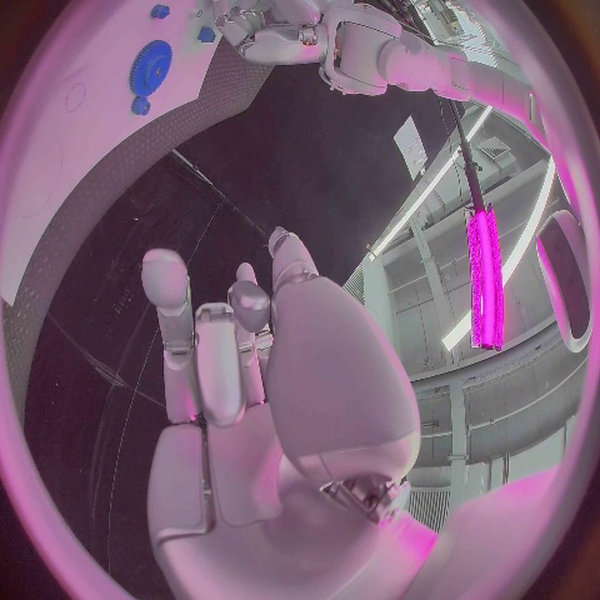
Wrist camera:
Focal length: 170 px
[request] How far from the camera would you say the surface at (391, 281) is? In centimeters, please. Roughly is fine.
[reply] Around 286 cm
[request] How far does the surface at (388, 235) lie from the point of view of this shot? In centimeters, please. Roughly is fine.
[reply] Around 243 cm
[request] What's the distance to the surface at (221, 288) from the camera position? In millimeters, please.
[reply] Around 754 mm
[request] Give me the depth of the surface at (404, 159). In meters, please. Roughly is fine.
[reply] Around 0.84 m
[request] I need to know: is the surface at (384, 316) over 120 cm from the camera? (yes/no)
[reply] Yes
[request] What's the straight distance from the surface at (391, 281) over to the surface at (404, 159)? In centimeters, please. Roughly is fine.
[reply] Around 235 cm
